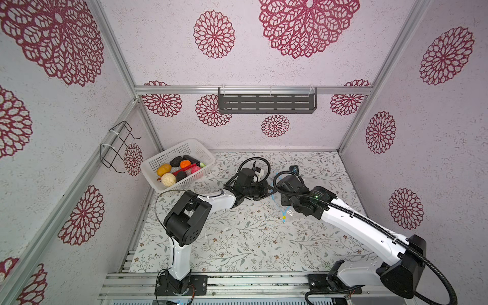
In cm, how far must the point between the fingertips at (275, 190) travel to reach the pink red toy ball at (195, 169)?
46.4
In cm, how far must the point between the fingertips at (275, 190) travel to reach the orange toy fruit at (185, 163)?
55.1
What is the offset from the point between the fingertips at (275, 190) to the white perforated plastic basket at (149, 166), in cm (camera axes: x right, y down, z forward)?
-68.1, -11.9, 16.7
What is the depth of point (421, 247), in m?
0.410
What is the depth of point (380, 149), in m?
0.937
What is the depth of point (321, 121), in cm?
112.2
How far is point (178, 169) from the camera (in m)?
1.131
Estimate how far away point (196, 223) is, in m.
0.508
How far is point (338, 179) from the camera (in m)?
1.095
